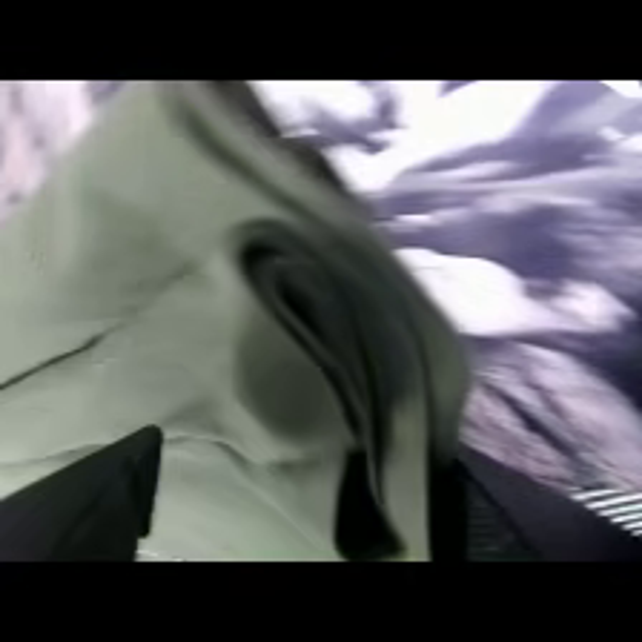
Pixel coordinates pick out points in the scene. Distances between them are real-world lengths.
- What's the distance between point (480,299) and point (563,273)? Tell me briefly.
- Around 0.8 inches.
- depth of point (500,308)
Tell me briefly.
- Around 5.8 inches.
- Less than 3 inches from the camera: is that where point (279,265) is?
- no
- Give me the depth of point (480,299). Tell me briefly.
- Approximately 5.9 inches.
